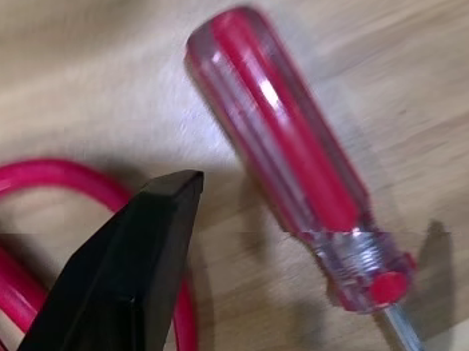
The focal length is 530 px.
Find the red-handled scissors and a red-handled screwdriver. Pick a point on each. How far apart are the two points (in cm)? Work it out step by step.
Red-handled scissors: pixel (14, 250), depth ≈ 13.5 cm
Red-handled screwdriver: pixel (294, 163), depth ≈ 12.6 cm
Gap in the image plane ≈ 7.5 cm
Depth gap = 13.5 − 12.6 = 0.9 cm
Total distance = √(gap in the image plane² + depth gap²) = √(7.5² + 0.9²) = 7.6 cm
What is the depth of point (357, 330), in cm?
15.2
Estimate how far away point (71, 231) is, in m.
0.137
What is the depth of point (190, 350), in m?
0.135
